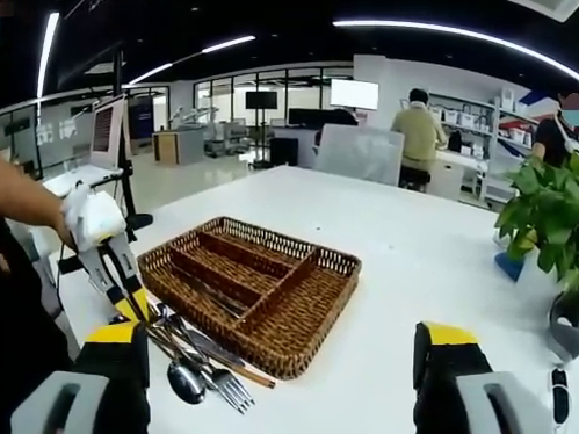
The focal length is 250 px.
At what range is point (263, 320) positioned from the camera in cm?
34.5

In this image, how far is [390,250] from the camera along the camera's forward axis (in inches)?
21.64

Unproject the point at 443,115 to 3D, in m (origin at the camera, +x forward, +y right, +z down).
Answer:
(4.023, 3.206, -2.098)

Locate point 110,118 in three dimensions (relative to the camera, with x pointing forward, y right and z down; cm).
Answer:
(62.1, -60.0, -34.0)

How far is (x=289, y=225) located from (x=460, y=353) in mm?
598

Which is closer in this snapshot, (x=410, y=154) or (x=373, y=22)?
(x=410, y=154)

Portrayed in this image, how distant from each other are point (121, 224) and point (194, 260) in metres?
0.193

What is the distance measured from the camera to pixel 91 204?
0.216 meters

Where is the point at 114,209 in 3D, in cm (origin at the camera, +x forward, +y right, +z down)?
(24.2, -21.1, -1.0)

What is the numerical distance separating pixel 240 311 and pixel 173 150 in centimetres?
521.7

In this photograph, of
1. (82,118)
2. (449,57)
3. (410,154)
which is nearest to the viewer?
(410,154)

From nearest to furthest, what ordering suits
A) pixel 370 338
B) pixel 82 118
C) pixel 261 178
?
pixel 370 338
pixel 261 178
pixel 82 118

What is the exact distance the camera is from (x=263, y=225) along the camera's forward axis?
65.6 cm

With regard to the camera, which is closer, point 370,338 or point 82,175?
point 370,338

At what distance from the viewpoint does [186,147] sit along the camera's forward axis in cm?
481.9

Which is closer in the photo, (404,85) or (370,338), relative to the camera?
(370,338)

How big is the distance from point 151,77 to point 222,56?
1.942m

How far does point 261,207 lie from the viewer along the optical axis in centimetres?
78.1

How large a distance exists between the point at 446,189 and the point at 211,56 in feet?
19.512

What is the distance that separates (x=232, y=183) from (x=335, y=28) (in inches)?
170.56

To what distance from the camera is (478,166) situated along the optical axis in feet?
7.030

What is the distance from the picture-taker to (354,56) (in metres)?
4.665

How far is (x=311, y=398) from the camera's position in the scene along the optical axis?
0.230 meters
